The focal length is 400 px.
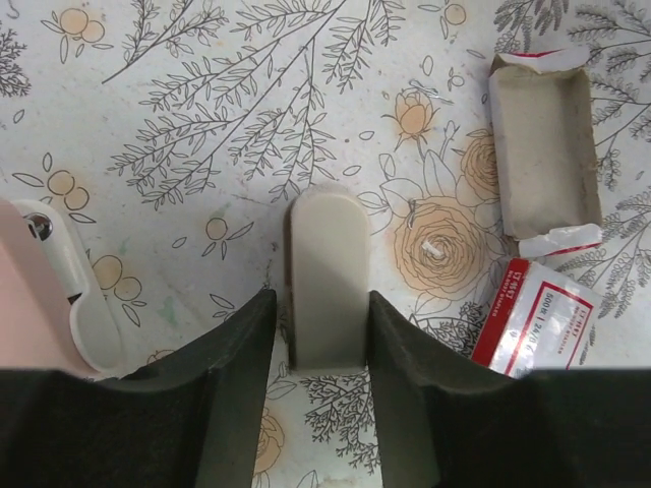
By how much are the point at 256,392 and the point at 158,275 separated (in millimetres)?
65

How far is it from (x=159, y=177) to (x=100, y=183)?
0.021m

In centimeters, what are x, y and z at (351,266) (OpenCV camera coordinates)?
(0.7, 0.6, 12.5)

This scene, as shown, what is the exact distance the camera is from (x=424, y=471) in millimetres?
67

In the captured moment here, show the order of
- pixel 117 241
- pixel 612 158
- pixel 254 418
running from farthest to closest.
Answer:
1. pixel 612 158
2. pixel 117 241
3. pixel 254 418

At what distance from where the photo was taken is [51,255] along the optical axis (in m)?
0.133

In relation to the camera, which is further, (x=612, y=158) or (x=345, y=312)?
(x=612, y=158)

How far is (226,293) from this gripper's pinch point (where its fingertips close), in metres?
0.035

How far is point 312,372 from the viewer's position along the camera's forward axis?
0.129m

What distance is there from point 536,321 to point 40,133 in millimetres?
195

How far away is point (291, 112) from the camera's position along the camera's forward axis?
0.155 meters

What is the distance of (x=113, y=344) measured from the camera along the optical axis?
0.138 metres

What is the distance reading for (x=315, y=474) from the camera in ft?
0.498

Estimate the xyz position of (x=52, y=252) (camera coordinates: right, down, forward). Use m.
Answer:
(-0.095, 0.001, 0.134)

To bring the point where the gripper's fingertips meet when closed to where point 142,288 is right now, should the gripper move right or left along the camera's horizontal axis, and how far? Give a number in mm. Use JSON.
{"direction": "left", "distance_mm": 65}

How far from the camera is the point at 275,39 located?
0.155 m

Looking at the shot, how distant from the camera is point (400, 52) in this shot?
0.161 m

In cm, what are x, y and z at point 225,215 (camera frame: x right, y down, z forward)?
(-3.9, -1.3, 15.1)

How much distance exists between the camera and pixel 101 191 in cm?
14.6

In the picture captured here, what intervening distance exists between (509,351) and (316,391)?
73 mm

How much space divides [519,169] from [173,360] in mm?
150

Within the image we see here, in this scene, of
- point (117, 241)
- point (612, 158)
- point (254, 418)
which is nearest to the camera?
point (254, 418)

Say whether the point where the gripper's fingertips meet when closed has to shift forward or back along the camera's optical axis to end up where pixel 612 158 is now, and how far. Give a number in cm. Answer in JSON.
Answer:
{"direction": "forward", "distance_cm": 2.1}

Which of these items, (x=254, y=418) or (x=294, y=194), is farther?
(x=294, y=194)

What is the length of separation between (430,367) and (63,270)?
126 mm

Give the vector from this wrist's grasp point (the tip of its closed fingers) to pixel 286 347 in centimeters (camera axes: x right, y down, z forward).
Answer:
(-1.2, 1.9, 0.3)

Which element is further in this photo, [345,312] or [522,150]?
[522,150]
